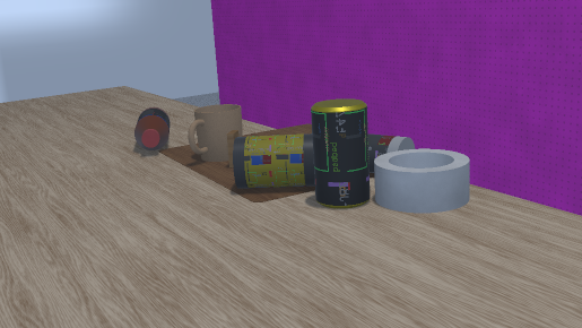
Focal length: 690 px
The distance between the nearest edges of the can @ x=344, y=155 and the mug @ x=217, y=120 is 25.1 centimeters.
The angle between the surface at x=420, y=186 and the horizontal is 90 deg.
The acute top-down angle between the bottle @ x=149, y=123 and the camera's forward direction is 8 deg.
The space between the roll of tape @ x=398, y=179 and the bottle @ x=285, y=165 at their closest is 4.3 centimeters.
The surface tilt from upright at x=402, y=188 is 0 deg.
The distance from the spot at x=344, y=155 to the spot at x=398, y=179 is 6.7 centimeters.
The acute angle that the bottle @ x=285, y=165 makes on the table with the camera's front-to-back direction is 85 deg.
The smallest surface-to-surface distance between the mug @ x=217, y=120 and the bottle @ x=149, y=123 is 7.4 centimeters.
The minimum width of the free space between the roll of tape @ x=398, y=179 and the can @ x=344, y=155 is 0.6 centimeters.
